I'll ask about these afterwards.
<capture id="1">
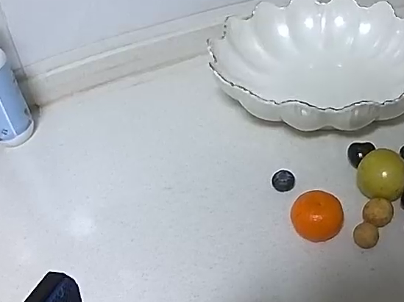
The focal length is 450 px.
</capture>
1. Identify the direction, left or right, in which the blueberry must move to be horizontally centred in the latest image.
Left
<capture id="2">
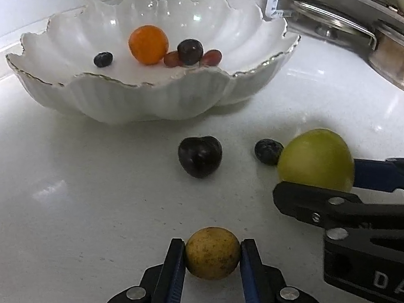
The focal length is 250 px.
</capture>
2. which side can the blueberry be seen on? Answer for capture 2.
Right
